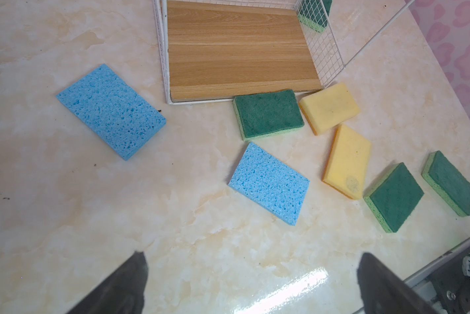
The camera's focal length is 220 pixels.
Counting only the direction the gripper points, the yellow sponge located at column 345, row 169 is ahead of the jaw tips by 26.5 centimeters.
Projected onto the approach axis, the distance from the fingertips to the blue sponge located at column 101, row 99 comes to 23.7 centimeters.
For the fingers to line up with the yellow sponge located at column 345, row 169, the hand should shift 16.7 centimeters right.
